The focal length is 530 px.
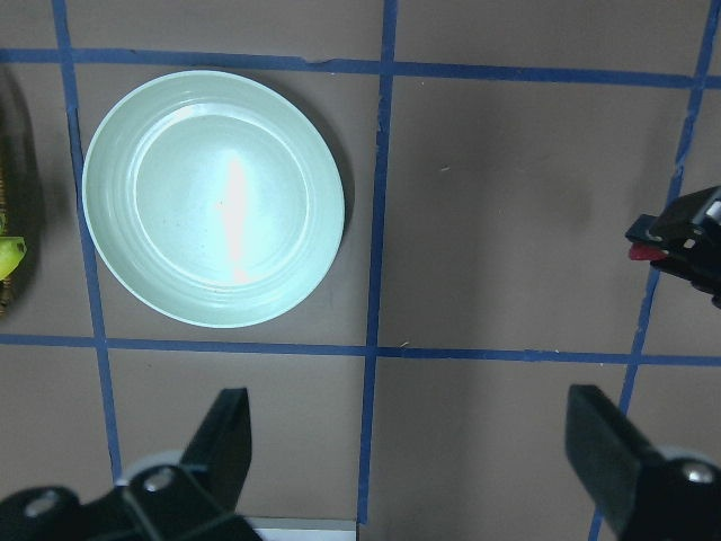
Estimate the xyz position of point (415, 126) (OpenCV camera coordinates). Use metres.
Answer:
(0.035, -0.111, 0.410)

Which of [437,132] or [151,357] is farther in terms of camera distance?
[151,357]

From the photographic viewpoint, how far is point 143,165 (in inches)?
16.11

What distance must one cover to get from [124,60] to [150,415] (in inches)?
12.17

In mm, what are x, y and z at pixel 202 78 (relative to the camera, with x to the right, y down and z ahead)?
(-120, -136, 376)

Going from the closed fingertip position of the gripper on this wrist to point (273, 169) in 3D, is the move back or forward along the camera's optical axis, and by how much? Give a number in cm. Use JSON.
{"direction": "forward", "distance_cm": 25.4}

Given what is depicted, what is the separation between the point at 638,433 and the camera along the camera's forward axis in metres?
0.12

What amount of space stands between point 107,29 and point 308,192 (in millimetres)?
187

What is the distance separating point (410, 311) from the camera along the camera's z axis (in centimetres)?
46.1

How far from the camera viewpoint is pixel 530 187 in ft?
1.40

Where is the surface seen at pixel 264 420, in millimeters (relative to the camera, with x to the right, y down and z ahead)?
(-99, 142, 494)

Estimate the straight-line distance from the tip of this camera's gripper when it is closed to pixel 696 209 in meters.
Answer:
0.22

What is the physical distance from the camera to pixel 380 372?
1.572ft

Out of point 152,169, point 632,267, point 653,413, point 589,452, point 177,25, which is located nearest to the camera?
point 589,452

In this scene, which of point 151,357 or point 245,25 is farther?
point 151,357

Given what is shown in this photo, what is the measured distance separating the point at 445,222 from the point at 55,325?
0.35 meters

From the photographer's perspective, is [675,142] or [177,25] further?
[675,142]

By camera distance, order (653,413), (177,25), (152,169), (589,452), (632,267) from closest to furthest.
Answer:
(589,452) < (177,25) < (152,169) < (632,267) < (653,413)

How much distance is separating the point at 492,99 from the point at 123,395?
1.352 feet

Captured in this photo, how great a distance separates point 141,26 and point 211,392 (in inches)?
12.14

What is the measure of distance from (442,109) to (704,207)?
0.20 metres

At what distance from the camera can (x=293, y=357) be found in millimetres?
473

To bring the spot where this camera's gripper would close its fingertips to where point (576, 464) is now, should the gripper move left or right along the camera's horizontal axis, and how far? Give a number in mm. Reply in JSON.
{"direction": "right", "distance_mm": 43}

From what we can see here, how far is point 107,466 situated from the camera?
1.672 ft

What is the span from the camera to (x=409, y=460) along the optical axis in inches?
20.12

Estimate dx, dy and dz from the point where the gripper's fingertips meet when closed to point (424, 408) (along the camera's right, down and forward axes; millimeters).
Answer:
(39, 92, 333)

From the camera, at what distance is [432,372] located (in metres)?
0.48
